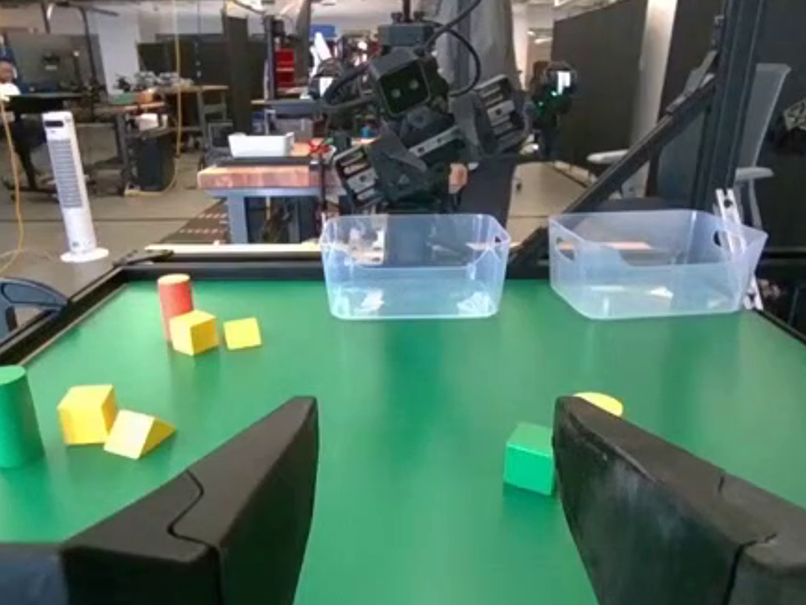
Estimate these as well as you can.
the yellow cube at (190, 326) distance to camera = 54.4 cm
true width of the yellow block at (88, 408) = 3.8 cm
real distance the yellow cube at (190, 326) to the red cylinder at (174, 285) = 4.6 cm
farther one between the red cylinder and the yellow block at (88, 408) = The red cylinder
